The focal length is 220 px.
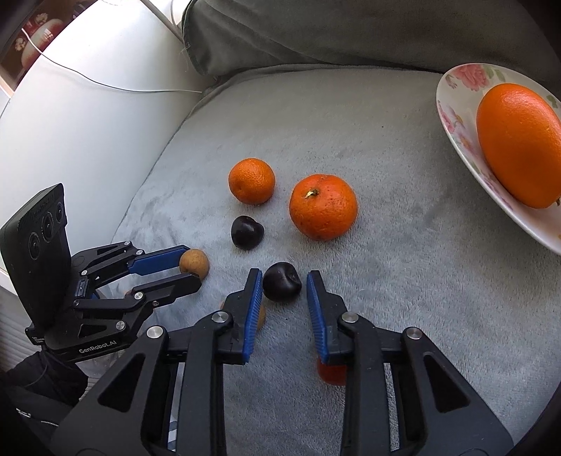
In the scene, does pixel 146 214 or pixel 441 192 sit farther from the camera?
pixel 146 214

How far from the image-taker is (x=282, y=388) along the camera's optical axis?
0.321 ft

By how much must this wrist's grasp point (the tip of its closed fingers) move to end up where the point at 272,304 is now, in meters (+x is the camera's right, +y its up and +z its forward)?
(-0.007, -0.015, -0.002)

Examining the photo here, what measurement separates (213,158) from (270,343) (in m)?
0.212

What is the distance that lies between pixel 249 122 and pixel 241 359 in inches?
9.80

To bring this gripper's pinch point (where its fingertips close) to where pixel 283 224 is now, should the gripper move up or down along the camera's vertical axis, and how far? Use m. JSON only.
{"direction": "up", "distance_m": 0.034}

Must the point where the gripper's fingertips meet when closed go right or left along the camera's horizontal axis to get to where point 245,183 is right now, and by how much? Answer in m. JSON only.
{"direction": "left", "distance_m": 0.028}

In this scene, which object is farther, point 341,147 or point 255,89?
point 255,89

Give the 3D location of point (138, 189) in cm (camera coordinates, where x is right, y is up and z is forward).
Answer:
(-28.6, 6.4, 36.0)

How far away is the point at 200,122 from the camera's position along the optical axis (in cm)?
32.7

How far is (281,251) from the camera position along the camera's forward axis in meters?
0.144

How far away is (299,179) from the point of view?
165mm

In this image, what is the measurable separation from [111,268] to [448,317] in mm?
245

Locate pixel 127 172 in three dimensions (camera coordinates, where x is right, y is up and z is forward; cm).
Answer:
(-29.8, 9.6, 33.1)

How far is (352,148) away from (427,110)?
0.081 meters

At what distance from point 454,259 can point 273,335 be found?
4.48 inches

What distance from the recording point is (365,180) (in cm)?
13.8

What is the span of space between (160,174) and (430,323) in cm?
38.6

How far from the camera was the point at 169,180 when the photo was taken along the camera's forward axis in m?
0.280

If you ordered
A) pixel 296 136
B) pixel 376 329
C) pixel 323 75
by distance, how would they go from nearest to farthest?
pixel 376 329 < pixel 296 136 < pixel 323 75

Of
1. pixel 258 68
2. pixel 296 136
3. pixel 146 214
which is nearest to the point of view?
pixel 296 136

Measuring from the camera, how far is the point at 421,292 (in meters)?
0.092

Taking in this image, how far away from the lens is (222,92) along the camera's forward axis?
35.1cm

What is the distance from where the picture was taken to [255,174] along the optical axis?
0.153m

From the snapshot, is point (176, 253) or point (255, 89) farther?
point (255, 89)

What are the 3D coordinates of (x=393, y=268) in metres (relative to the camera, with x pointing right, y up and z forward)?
(0.061, -0.026, 0.105)

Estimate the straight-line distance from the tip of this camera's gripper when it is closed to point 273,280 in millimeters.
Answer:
13
